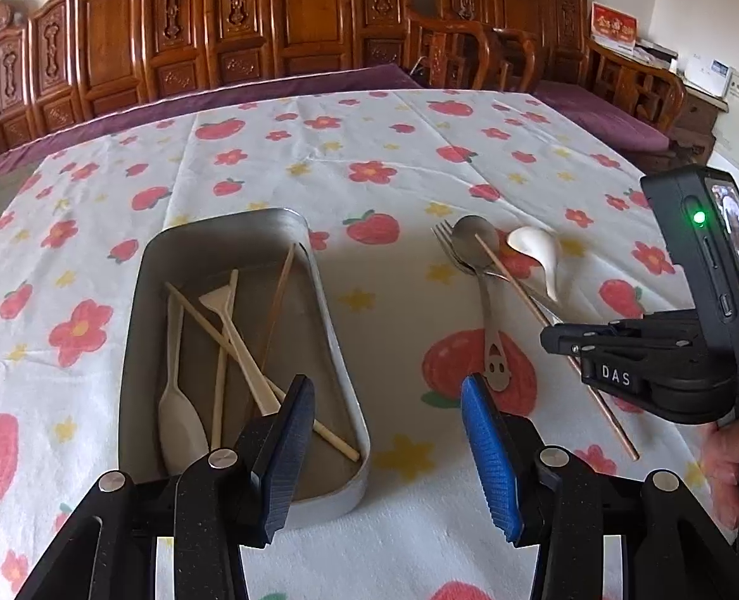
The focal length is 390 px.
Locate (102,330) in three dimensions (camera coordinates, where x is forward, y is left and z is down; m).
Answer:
(0.261, 0.216, 0.027)

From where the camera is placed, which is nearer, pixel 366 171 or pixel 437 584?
pixel 437 584

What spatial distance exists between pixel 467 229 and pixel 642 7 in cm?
205.3

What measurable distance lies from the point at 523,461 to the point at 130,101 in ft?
4.704

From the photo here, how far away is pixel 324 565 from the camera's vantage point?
0.165 meters

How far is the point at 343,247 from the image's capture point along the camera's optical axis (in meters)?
0.333

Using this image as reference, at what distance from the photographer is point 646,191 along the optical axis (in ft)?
0.415

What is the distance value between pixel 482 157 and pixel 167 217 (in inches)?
15.24

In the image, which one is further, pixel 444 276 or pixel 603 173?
pixel 603 173

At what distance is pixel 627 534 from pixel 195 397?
23.7cm

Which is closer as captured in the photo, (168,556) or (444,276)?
(168,556)

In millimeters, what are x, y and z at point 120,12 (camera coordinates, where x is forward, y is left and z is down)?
(816, 845, -930)

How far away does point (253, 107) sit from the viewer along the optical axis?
0.588 metres

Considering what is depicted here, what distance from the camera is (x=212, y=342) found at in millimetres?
258

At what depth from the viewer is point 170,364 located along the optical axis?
0.231 metres

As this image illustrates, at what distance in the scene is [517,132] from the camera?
1.784 feet

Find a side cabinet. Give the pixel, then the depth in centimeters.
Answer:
(700, 114), 104.9 centimeters

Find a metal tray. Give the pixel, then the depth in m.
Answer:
(340, 362), 0.198 m

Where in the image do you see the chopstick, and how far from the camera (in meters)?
(521, 293), 0.297 meters

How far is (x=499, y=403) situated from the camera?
0.233 metres
